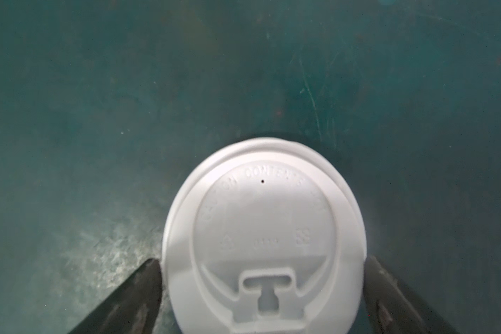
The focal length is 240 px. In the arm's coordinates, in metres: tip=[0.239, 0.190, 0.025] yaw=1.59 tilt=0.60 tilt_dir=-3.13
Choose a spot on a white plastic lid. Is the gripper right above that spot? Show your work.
White plastic lid: at (264, 224)
Going straight down, the gripper lands at: (255, 272)
Error right in the picture ≈ 0.004 m
Error up in the picture ≈ 0.018 m
Picture right, in the arm's axes = (cos(yaw), sin(yaw)) = (cos(1.59), sin(1.59)) = (-0.019, 1.000)
Picture up, in the arm's axes = (-sin(yaw), cos(yaw)) = (-1.000, -0.019)
Move = error right × picture right + error up × picture up = 0.004 × (-0.019, 1.000) + 0.018 × (-1.000, -0.019) = (-0.018, 0.004) m
Target = tip + move = (0.239, 0.190) + (-0.018, 0.004) = (0.221, 0.194) m
Distance to move = √((-0.018)² + 0.004²) = 0.018 m
Lined up (within 0.02 m)? 0.018 < 0.02, so yes
